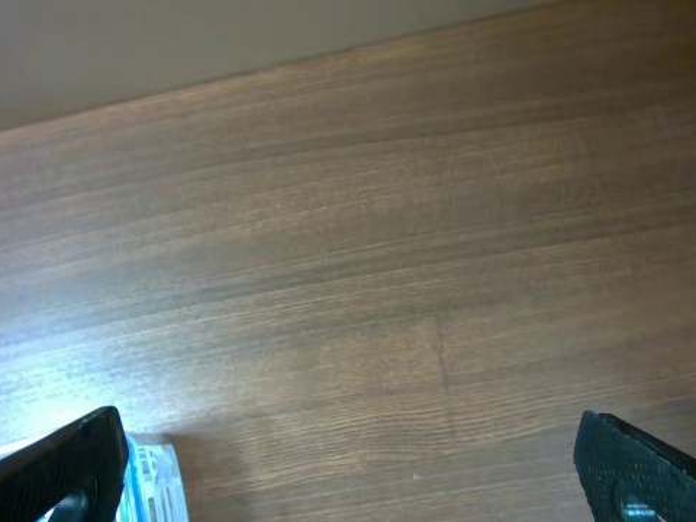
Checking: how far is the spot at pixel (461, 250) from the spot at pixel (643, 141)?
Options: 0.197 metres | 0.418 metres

0.197 metres

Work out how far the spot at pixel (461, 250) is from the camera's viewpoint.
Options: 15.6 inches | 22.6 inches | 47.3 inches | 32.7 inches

15.6 inches

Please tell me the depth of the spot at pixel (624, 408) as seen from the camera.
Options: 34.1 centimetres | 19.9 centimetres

34.1 centimetres

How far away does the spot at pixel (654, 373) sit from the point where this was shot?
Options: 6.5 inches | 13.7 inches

13.7 inches

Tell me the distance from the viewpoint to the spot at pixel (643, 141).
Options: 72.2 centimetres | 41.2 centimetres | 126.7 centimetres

41.2 centimetres

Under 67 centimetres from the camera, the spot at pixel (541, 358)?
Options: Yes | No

Yes

